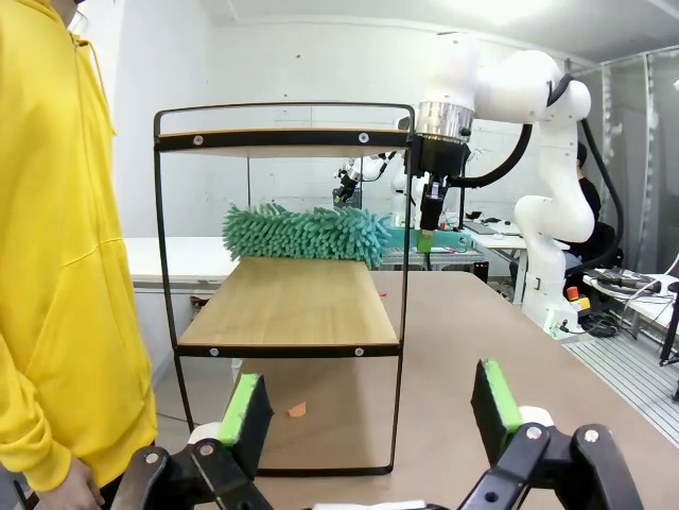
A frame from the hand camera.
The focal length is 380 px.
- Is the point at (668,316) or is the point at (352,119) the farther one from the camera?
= point at (352,119)
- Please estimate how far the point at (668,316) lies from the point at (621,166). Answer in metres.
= 2.65
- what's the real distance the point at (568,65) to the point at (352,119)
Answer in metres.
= 2.53
